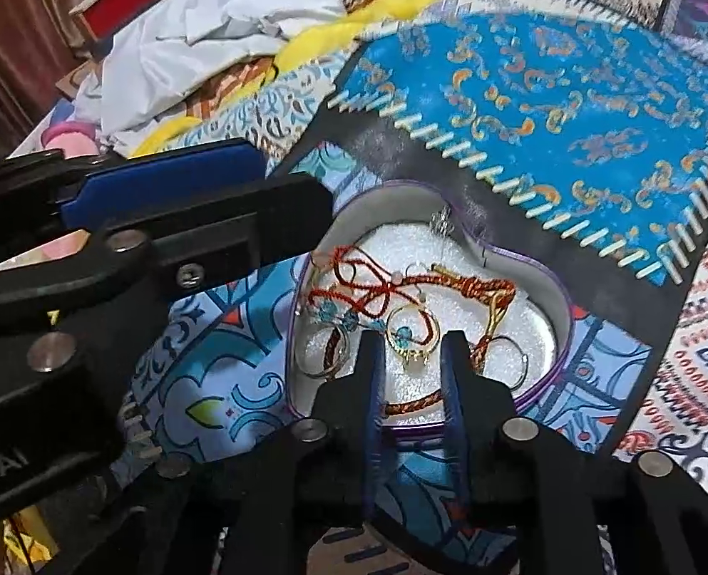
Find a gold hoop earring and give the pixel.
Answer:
(413, 338)

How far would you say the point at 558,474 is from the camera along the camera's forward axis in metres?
0.066

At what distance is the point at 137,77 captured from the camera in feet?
1.832

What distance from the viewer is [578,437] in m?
0.141

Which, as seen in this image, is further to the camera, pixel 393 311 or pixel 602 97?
pixel 602 97

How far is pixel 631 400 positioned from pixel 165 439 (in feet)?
0.626

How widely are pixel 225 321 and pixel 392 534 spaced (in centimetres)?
11.5

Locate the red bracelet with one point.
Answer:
(378,287)

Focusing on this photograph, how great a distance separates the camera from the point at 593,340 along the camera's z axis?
0.158 metres

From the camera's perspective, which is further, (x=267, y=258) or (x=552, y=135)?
(x=552, y=135)

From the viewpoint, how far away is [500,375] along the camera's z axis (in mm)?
137

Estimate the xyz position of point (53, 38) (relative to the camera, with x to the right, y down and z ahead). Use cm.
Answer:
(-109.2, -81.2, 108.9)

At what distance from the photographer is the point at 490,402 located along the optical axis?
0.089m

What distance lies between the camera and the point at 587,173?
7.54 inches

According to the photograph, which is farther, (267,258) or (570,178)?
(570,178)

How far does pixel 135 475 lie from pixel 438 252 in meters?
0.164

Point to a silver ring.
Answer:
(317, 350)

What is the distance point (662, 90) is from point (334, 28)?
28.8cm

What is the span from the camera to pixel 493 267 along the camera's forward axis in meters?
0.157

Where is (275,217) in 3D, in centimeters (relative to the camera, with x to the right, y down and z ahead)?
(-1.7, -1.4, 9.1)
